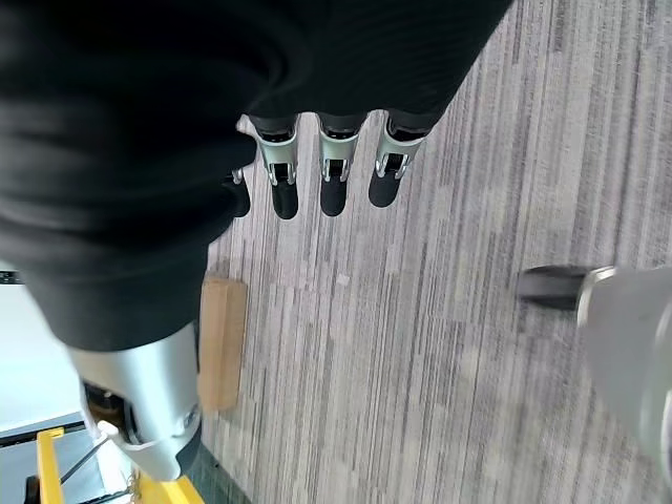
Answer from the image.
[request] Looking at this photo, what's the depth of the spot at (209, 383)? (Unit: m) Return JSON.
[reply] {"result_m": 0.986}
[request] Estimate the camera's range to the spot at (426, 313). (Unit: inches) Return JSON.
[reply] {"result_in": 21.7}
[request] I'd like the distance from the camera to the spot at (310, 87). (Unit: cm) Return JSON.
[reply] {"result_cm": 7.4}
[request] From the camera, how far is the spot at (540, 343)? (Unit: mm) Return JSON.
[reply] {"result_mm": 438}
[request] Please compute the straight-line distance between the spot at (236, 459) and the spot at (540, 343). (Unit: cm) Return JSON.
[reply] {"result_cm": 98.5}
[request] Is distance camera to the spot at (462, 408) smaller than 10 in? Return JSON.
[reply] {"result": false}
